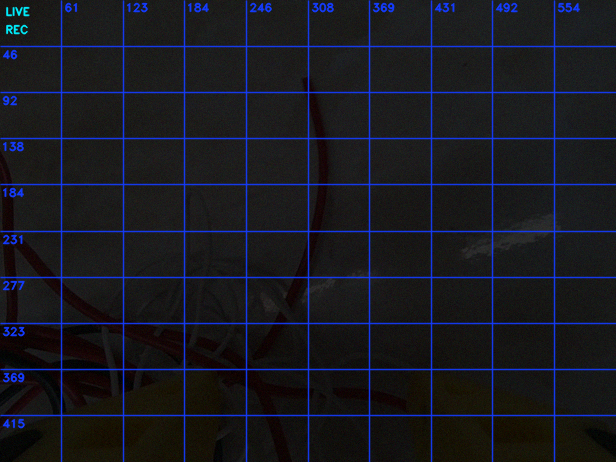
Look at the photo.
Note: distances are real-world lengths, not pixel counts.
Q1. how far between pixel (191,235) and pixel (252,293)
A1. 3.2 cm

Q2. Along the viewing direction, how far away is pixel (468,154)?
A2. 12.5 cm

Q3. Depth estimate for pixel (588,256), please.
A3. 11.5 cm

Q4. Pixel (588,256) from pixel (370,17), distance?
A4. 10.3 cm

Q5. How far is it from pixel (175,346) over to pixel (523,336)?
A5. 10.7 cm

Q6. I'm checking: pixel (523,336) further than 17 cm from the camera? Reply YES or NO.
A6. NO

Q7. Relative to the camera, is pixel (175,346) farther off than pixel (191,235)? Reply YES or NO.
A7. NO

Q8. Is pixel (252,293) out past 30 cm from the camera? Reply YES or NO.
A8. NO

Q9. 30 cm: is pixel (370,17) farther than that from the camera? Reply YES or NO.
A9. NO

